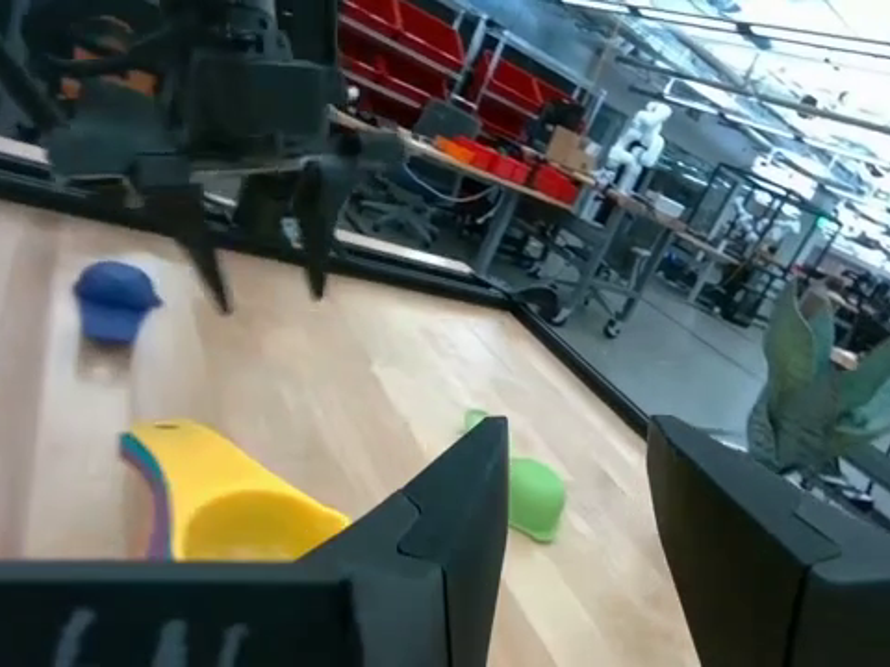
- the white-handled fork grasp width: not in view
